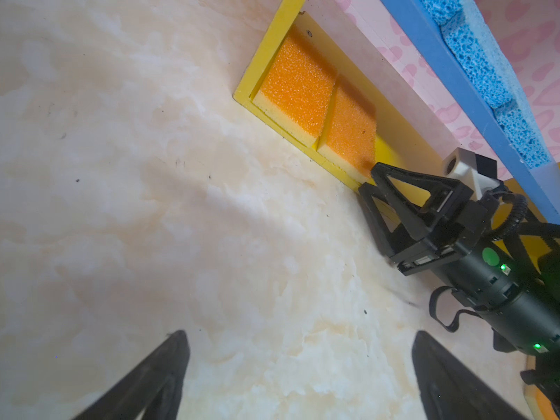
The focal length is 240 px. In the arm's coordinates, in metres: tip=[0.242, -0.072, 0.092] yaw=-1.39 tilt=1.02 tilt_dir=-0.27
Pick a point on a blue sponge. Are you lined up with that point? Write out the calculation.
Blue sponge: pixel (471, 42)
Going straight down, the gripper lands at: (221, 335)
Offset right in the image ≈ 0.088 m
Offset up in the image ≈ 0.162 m
Image right, in the arm's axes = (cos(yaw), sin(yaw)) = (cos(-1.39), sin(-1.39)) = (0.180, -0.984)
Image up, in the arm's axes = (-sin(yaw), cos(yaw)) = (0.984, 0.180)
Move = offset right × image right + offset up × image up = 0.088 × (0.180, -0.984) + 0.162 × (0.984, 0.180) = (0.175, -0.057) m
Target = tip + move = (0.242, -0.072) + (0.175, -0.057) = (0.417, -0.129) m
Length of the move = √(0.175² + (-0.057)²) = 0.184 m
Lined up (within 0.02 m)? 0.184 ≥ 0.02, so no
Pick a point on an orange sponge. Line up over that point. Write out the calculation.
Orange sponge: pixel (292, 98)
Going straight down, the gripper lands at: (221, 335)
Offset right in the image ≈ 0.031 m
Offset up in the image ≈ 0.188 m
Image right, in the arm's axes = (cos(yaw), sin(yaw)) = (cos(-1.39), sin(-1.39)) = (0.180, -0.984)
Image up, in the arm's axes = (-sin(yaw), cos(yaw)) = (0.984, 0.180)
Move = offset right × image right + offset up × image up = 0.031 × (0.180, -0.984) + 0.188 × (0.984, 0.180) = (0.191, 0.003) m
Target = tip + move = (0.242, -0.072) + (0.191, 0.003) = (0.433, -0.069) m
Length of the move = √(0.191² + 0.003²) = 0.191 m
Lined up before moving (within 0.02 m)? 0.191 ≥ 0.02, so no
